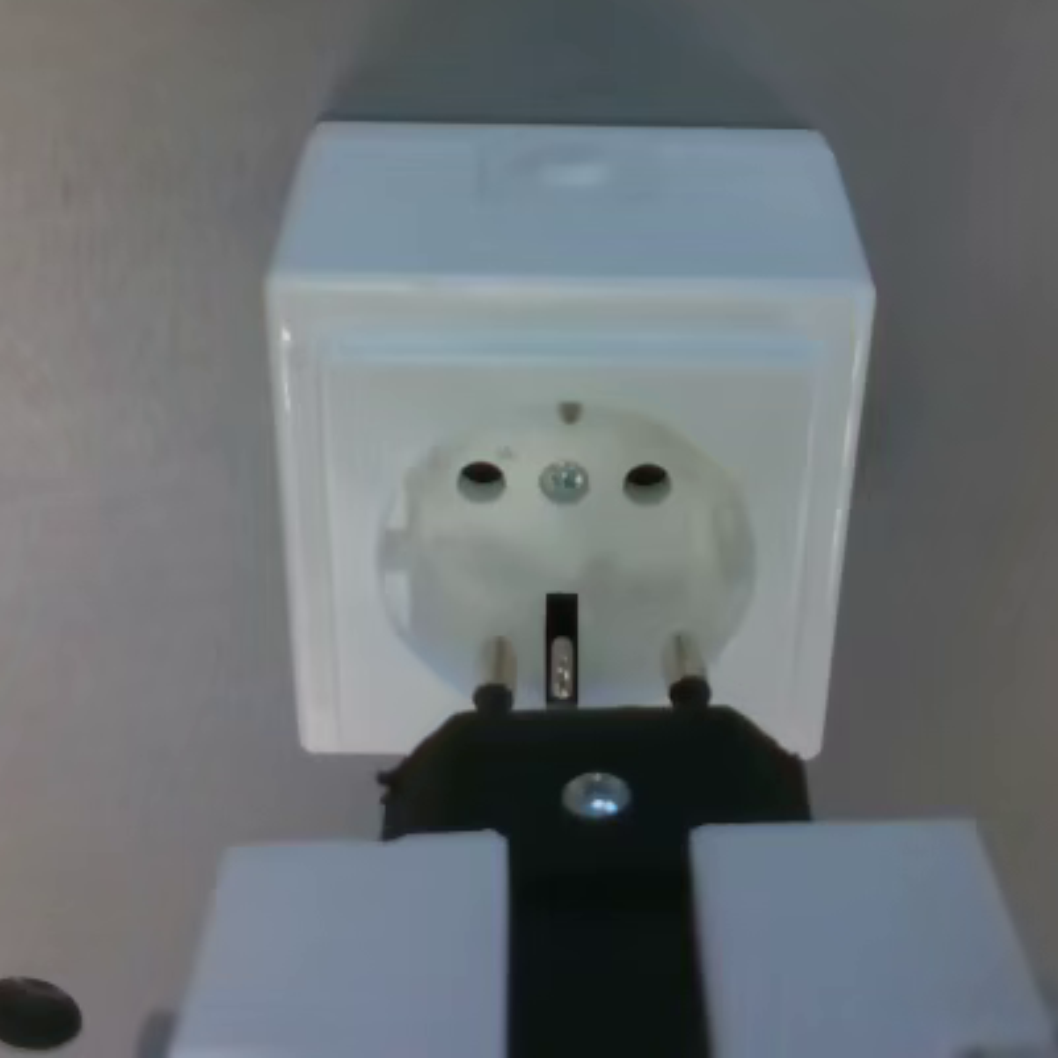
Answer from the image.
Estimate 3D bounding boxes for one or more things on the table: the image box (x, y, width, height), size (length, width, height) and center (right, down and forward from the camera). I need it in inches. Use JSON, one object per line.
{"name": "white power socket", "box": [266, 124, 607, 631], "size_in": [2.3, 2.3, 2.0], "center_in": [0.2, -0.5, 7.4]}

